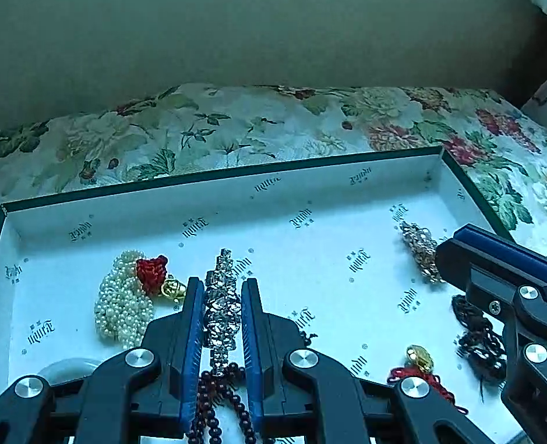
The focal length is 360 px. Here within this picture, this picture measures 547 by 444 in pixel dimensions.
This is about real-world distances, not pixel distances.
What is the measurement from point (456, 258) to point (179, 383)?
0.364 feet

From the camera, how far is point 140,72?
370 mm

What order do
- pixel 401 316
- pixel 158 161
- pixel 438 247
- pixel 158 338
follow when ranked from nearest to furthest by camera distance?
pixel 158 338 → pixel 438 247 → pixel 401 316 → pixel 158 161

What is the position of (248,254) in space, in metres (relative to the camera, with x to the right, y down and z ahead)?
(-0.015, 0.020, 0.223)

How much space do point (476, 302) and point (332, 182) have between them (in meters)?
0.15

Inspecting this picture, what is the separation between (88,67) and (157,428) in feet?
1.29

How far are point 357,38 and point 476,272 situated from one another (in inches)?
16.67

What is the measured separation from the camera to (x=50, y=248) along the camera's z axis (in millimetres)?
205

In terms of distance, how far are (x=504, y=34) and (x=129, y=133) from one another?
67.3 centimetres

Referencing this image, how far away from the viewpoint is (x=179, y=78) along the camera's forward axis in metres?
0.40

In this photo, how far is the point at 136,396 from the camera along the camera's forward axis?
68 millimetres

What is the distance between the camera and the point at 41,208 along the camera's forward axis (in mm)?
192

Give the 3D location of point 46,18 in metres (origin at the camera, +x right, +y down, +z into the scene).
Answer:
(-0.233, -0.215, 0.278)

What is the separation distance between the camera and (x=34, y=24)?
276mm

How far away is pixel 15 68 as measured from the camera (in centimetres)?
29.6

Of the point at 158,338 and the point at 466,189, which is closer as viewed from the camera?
the point at 158,338

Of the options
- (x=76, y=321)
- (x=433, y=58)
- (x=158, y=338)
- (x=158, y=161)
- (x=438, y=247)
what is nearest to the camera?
(x=158, y=338)

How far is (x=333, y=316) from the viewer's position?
0.668ft

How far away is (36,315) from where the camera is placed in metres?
0.17

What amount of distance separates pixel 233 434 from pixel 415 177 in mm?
228

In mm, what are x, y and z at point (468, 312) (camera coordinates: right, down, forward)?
(128, 59, 204)

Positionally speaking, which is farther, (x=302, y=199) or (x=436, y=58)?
(x=436, y=58)
